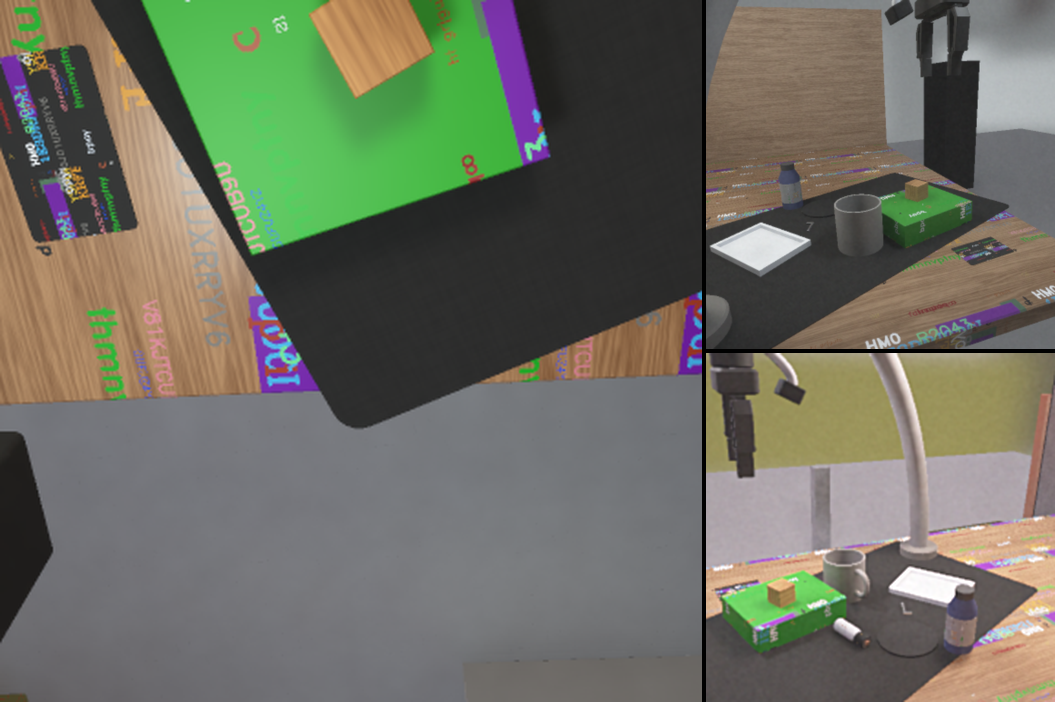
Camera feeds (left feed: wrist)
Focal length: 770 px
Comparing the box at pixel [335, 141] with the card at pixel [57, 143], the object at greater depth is the card.
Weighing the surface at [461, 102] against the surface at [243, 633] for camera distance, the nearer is the surface at [461, 102].
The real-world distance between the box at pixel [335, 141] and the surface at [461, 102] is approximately 2.1 inches.
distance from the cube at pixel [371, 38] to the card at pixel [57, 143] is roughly 6.9 inches
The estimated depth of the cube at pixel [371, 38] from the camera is 10.7 inches.
